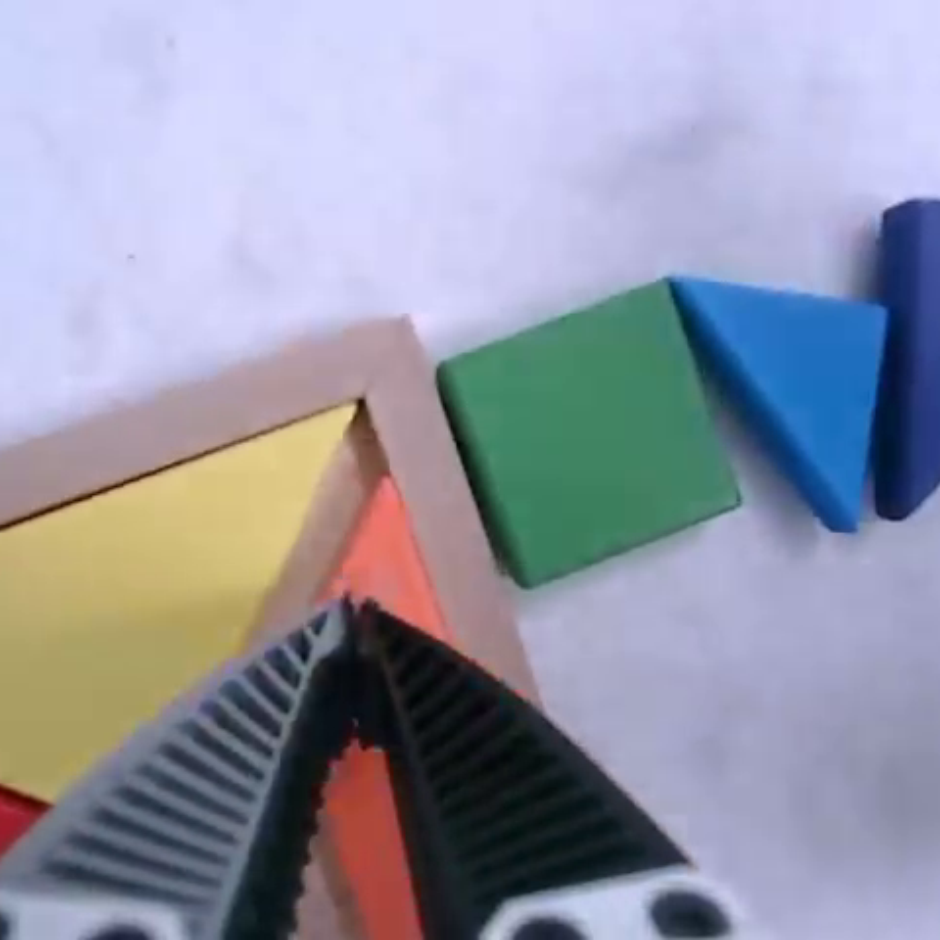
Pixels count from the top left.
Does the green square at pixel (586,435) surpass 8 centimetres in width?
no
